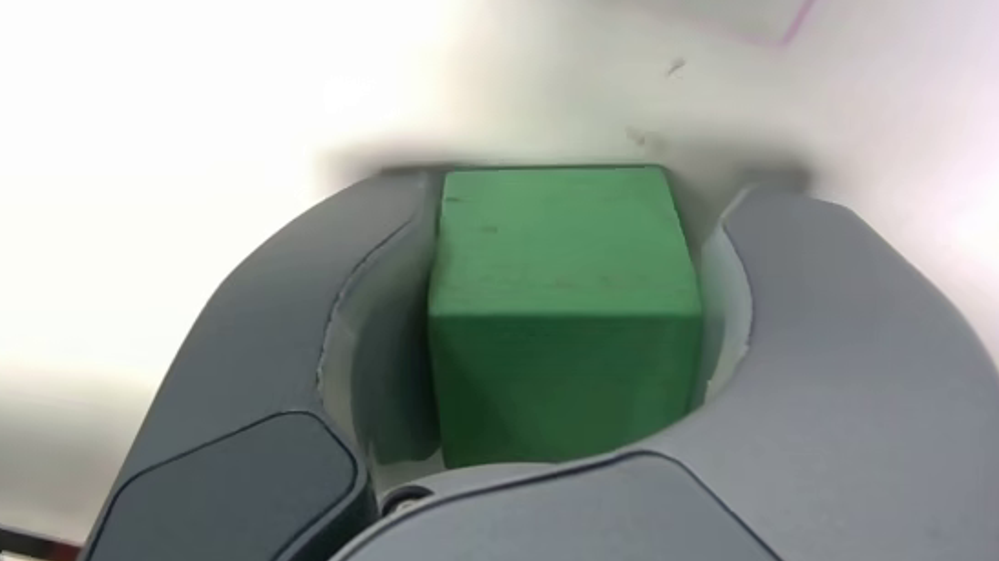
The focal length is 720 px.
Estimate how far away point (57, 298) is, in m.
0.17
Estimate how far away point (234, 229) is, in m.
0.15
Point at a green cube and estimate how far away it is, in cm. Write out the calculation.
Location: (563, 298)
Opposite edges: (429, 319), (701, 312)
Apparent size = √((701 − 429)² + (319 − 312)²) = 272 px
Real size ≈ 3.8 cm
Depth = focal length × real size / apparent size = 720 × 3.8 / 272 = 10.1 cm
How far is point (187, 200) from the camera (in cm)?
15.0
